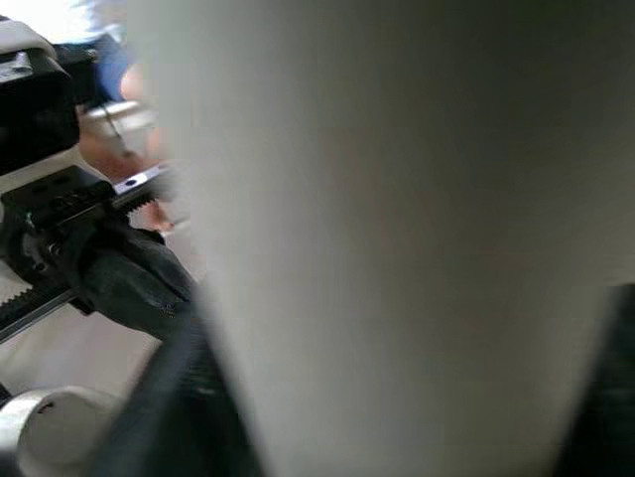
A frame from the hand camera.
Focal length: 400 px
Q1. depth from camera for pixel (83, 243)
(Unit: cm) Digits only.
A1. 14.3

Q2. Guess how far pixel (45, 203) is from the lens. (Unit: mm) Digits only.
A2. 140

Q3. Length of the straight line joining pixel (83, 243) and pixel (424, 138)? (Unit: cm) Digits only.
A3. 13.9

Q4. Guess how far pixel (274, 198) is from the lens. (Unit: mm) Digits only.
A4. 50

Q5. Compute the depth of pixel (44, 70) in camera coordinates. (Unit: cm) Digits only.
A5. 13.5

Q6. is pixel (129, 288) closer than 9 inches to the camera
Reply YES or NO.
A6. YES

